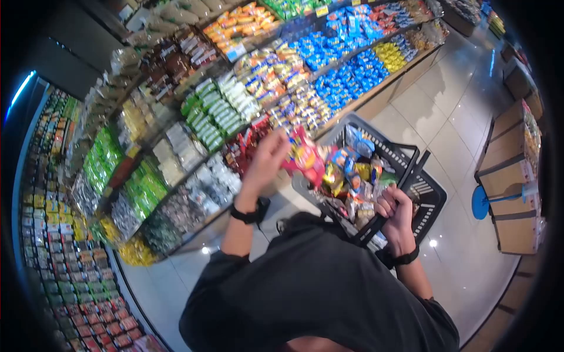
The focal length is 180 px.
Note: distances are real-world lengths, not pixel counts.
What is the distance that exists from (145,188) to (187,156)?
0.984 feet

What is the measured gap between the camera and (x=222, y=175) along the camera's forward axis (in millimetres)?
940

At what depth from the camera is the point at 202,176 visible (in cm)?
94.3

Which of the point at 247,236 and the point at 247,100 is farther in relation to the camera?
the point at 247,100

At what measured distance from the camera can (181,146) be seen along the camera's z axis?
2.569 feet

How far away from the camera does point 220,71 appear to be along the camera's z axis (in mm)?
678

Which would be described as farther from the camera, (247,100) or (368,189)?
(247,100)

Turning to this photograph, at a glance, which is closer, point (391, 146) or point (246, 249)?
point (246, 249)

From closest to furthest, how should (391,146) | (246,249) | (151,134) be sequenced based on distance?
1. (246,249)
2. (391,146)
3. (151,134)

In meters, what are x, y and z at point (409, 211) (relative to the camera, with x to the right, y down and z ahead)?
(0.284, 0.076, 0.304)

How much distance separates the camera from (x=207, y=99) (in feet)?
2.260

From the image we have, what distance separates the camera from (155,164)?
2.571ft

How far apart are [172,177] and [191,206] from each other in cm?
29.3

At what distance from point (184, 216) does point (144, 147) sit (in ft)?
1.560

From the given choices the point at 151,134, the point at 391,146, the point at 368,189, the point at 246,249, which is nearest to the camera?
the point at 246,249

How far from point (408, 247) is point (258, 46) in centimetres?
91.7

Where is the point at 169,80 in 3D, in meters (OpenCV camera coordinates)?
(-0.395, -0.355, 0.510)

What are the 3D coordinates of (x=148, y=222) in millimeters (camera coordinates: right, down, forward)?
(-904, 329, 1009)

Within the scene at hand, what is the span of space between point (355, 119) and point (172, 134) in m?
0.831

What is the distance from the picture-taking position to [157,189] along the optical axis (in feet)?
2.546

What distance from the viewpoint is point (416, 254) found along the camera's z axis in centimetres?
28.0

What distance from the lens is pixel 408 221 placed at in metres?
0.303

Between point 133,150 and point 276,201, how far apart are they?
3.982 feet
